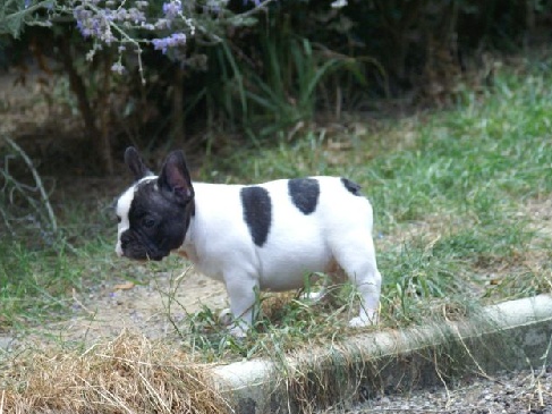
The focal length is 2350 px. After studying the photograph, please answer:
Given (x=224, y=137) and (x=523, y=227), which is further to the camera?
(x=224, y=137)

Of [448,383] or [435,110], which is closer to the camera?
[448,383]

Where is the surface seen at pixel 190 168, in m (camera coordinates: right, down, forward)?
(-0.49, -0.22, 13.44)

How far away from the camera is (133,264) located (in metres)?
10.6

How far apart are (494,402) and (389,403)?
0.36m

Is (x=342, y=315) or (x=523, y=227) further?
(x=523, y=227)

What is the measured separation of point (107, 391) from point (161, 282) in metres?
2.97

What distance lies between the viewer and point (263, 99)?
47.4 feet

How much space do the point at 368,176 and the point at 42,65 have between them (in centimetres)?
227

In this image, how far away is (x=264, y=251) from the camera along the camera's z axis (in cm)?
823

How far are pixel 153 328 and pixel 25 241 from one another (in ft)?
7.51

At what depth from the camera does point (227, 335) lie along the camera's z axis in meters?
8.26

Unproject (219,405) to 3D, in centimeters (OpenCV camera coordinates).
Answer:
(-18, 63, 752)

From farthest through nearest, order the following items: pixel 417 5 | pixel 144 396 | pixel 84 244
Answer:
pixel 417 5 → pixel 84 244 → pixel 144 396

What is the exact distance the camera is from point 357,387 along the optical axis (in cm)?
803

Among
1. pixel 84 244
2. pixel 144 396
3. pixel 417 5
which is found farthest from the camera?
pixel 417 5

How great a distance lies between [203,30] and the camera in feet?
34.3

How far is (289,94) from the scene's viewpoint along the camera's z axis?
579 inches

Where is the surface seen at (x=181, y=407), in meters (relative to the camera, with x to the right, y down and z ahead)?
(-0.29, 0.63, 7.36)

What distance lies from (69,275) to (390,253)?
4.61 ft

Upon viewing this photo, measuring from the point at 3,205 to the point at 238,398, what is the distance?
4.96 meters

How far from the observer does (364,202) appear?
328 inches

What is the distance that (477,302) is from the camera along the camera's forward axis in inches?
343
